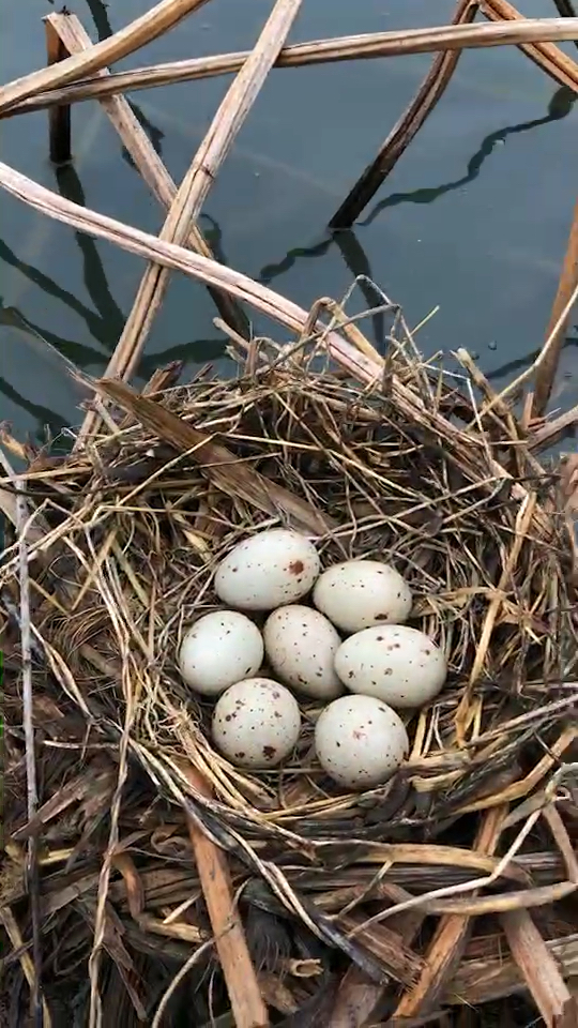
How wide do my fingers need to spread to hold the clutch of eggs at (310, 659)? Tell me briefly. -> Maybe 3.7 inches.
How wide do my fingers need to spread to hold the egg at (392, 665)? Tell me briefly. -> Maybe 1.1 inches.
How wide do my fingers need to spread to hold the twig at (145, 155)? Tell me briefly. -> Maybe 0.4 inches.
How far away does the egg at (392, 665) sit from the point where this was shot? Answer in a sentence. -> That's 23.6 inches.
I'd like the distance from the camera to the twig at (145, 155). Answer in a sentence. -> Its depth is about 26.9 inches.
